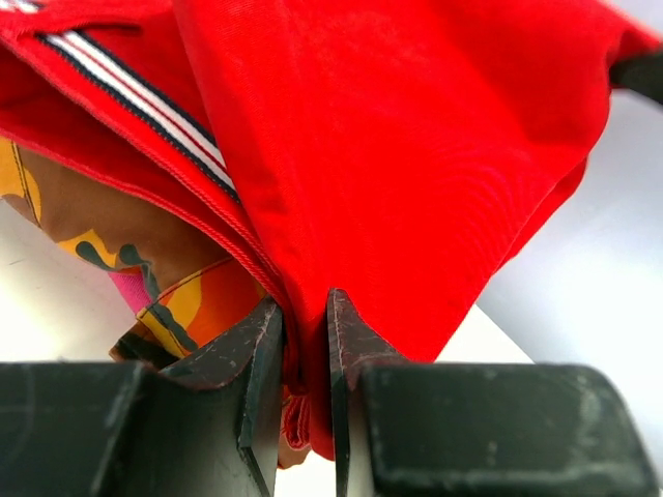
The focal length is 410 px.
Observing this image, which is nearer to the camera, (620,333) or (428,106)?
(428,106)

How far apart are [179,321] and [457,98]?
192 mm

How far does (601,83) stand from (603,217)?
0.674 ft

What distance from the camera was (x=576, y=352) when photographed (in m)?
0.467

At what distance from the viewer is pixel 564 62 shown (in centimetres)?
24.1

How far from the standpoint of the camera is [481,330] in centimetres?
43.8

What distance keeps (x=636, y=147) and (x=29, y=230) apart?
1.617 ft

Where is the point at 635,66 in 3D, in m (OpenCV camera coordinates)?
(0.188, -0.112, 0.242)

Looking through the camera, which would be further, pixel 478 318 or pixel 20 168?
pixel 478 318

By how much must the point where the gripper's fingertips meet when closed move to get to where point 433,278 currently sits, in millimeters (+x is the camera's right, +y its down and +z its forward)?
(59, -4, 48)

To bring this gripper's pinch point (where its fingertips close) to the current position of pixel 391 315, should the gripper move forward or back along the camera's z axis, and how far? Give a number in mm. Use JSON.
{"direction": "forward", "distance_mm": 32}

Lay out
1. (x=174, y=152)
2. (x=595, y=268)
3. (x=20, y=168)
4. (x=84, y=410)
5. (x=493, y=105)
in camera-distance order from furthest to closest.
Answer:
(x=595, y=268) → (x=493, y=105) → (x=20, y=168) → (x=174, y=152) → (x=84, y=410)

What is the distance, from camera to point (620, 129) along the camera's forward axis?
1.211 feet

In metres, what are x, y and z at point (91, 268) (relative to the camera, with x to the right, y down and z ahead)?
(-0.150, 0.010, 0.261)

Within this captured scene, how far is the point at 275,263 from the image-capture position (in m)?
0.122

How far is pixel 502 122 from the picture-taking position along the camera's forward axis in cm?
24.5

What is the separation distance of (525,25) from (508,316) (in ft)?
1.143

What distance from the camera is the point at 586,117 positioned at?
24.9cm

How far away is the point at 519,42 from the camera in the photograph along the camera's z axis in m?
0.240

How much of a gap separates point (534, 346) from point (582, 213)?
17.3 cm

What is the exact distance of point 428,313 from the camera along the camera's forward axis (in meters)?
0.191

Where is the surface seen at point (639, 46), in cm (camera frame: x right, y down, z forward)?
(19.0, -12.4, 24.2)

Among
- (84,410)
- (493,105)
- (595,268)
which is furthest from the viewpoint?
(595,268)

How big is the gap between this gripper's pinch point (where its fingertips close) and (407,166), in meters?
0.097

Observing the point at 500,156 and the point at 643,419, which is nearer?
the point at 500,156

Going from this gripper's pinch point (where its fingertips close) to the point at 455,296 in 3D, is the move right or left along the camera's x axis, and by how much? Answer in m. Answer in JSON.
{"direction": "right", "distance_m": 0.070}
